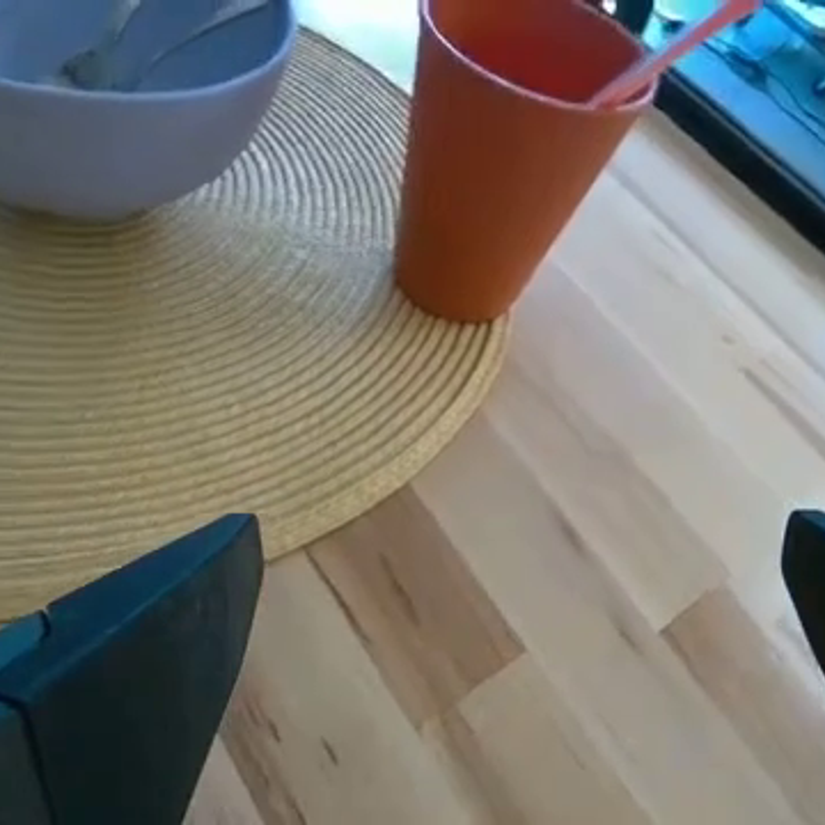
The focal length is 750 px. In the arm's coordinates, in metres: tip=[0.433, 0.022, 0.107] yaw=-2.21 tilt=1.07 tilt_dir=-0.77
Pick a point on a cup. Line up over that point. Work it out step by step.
Cup: pixel (507, 159)
Where the gripper would land: (398, 759)
Offset right in the image ≈ 0.011 m
Offset up in the image ≈ 0.155 m
Image right, in the arm's axes = (cos(yaw), sin(yaw)) = (cos(-2.21), sin(-2.21)) = (-0.597, -0.803)
Image up, in the arm's axes = (-sin(yaw), cos(yaw)) = (0.803, -0.597)
Move = offset right × image right + offset up × image up = 0.011 × (-0.597, -0.803) + 0.155 × (0.803, -0.597) = (0.118, -0.101) m
New position = tip + move = (0.433, 0.022) + (0.118, -0.101) = (0.551, -0.079) m
Length of the move = √(0.118² + (-0.101)²) = 0.155 m
Lined up to begin with (within 0.02 m)? 0.155 ≥ 0.02, so no
